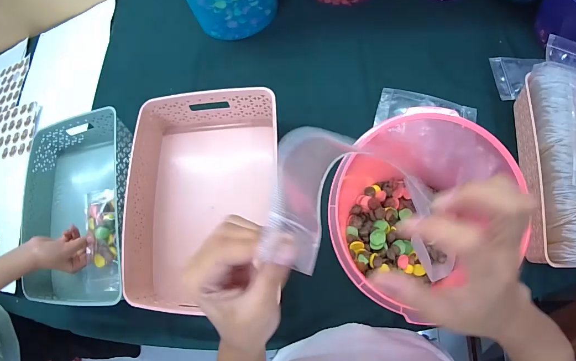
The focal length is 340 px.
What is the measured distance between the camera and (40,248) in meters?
0.41

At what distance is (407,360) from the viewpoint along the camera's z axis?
272 millimetres

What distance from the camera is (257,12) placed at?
57.1 cm

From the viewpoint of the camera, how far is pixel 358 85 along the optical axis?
55.6cm

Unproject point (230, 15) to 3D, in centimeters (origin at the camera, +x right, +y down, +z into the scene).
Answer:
(-11.0, -29.0, 55.3)

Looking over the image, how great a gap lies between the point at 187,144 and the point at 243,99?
13.0 centimetres

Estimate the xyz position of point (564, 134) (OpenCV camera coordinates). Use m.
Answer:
(0.397, -0.056, 0.367)

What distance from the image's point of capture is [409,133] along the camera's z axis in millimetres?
502

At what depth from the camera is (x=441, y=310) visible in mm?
173

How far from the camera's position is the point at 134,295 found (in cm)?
42.6

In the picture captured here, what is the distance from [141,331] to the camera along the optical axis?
1.592 feet

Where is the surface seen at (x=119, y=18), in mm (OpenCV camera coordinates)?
(-434, -381, 698)

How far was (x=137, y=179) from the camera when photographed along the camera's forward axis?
1.609 ft
